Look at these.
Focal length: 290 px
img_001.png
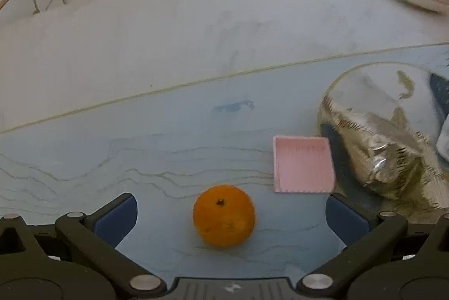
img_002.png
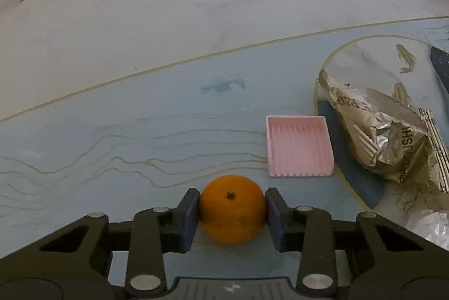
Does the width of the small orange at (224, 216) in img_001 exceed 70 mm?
No
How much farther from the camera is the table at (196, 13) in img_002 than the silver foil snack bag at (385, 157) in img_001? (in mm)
142
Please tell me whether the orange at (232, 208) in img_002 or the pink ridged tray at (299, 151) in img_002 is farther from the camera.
pink ridged tray
